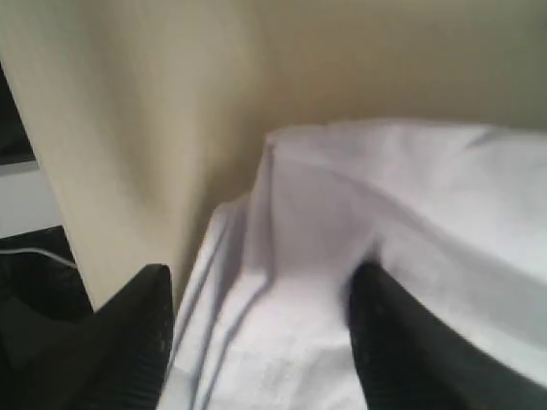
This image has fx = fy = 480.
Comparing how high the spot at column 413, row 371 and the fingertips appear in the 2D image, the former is lower.
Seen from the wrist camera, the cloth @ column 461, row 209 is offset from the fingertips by 2.0 inches to the right.
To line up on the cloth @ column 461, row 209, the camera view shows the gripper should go up.
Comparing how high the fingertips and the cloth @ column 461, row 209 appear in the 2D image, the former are lower.
